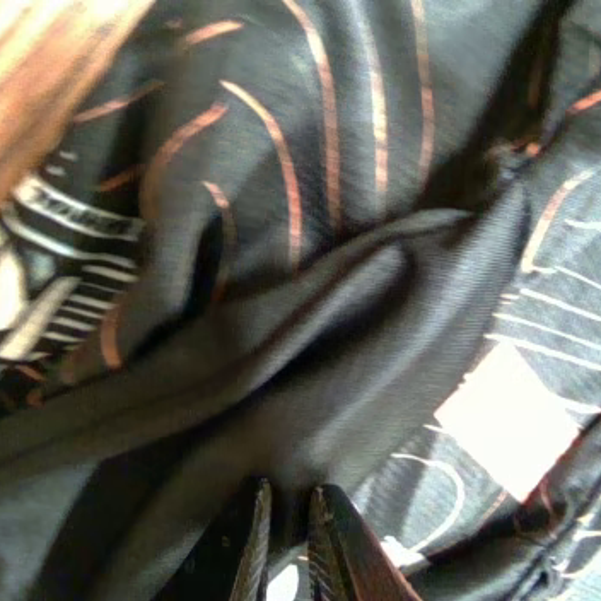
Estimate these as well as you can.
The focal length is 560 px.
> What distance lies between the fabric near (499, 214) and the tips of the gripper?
~6 cm
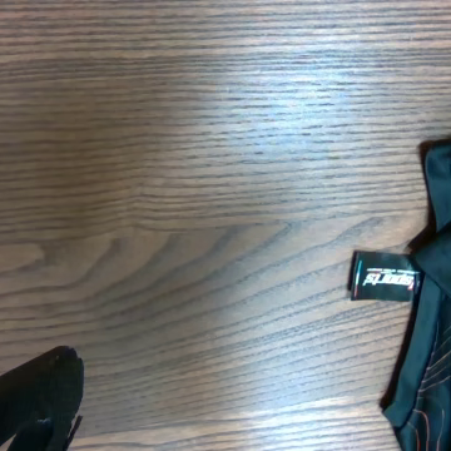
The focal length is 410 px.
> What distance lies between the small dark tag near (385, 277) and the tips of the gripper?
~16 cm
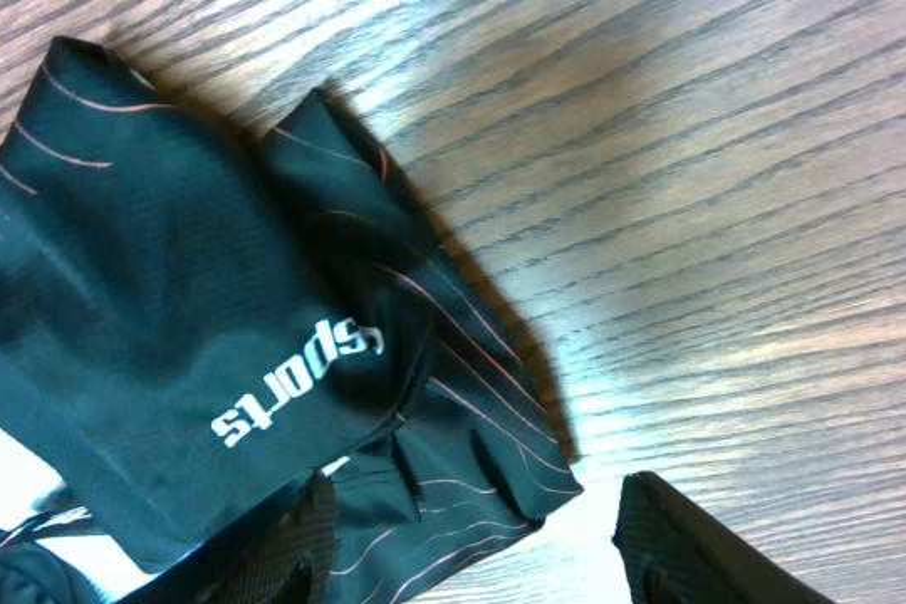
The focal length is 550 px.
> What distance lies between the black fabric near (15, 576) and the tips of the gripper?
~26 cm
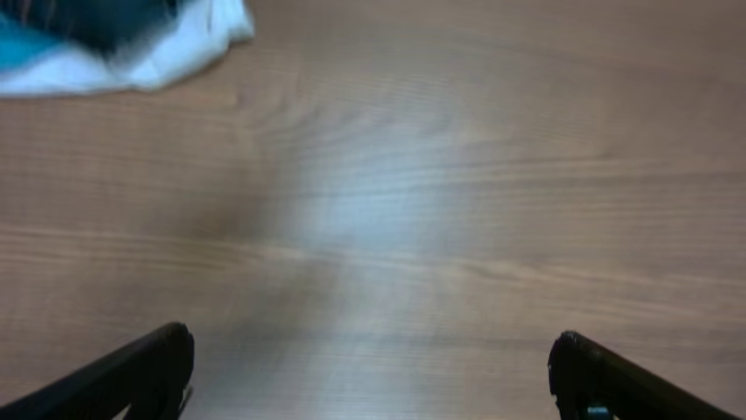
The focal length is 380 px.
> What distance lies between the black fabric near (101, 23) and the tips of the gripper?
~26 cm
